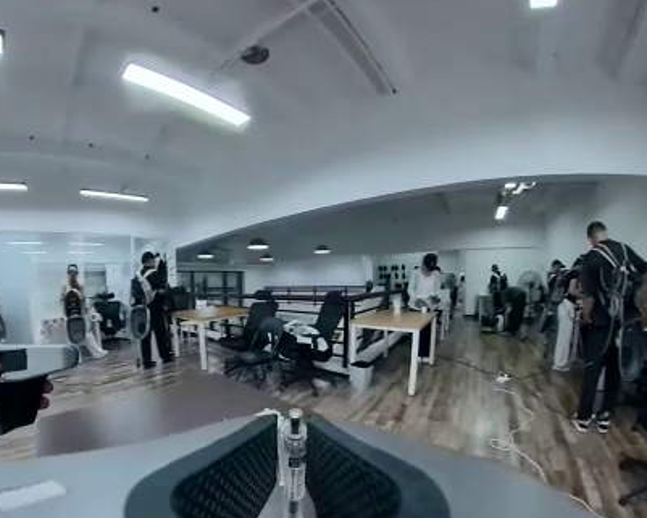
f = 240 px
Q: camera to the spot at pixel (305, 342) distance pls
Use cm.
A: About 269.0 centimeters.
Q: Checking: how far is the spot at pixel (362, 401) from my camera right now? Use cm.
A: About 222.8 centimeters.
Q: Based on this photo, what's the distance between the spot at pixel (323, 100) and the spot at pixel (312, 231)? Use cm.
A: About 271.5 centimeters.
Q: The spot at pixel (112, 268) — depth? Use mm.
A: About 4237 millimeters.
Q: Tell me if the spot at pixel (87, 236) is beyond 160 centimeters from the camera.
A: Yes.
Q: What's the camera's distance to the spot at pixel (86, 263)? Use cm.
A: About 379.1 centimeters.
